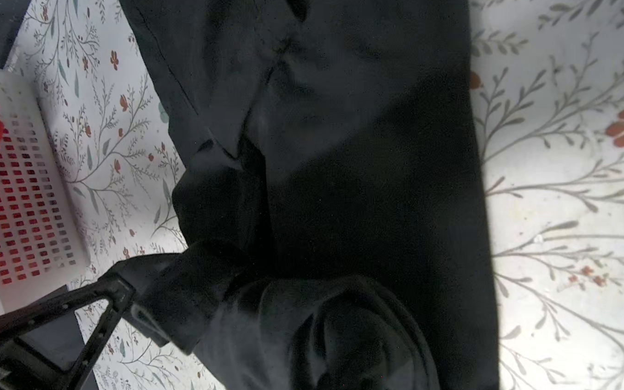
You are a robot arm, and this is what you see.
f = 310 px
How far does the spot at (x=120, y=62) sit from the spot at (x=579, y=120)? Use cm. Leave out the unit. 38.0
How far off is the spot at (x=7, y=19) from whoever took this picture? Use cm. Leave out the unit. 50.1
Less than 10 cm between the lens and the spot at (x=153, y=174)? No
Kindly provide the distance between the spot at (x=7, y=19) and the spot at (x=153, y=174). Use cm. Leave out the unit. 38.0
Tell me how far into the scene the spot at (x=2, y=83) sits, measured from the camera. Use cm. Leave out the unit. 46.1
what depth is the spot at (x=270, y=35) at
Use cm. Leave out the unit. 17.9
The spot at (x=324, y=99) is less than 10 cm from camera, true? No
Distance from camera: which is greater, the spot at (x=579, y=120) or the spot at (x=120, y=62)? spot at (x=120, y=62)
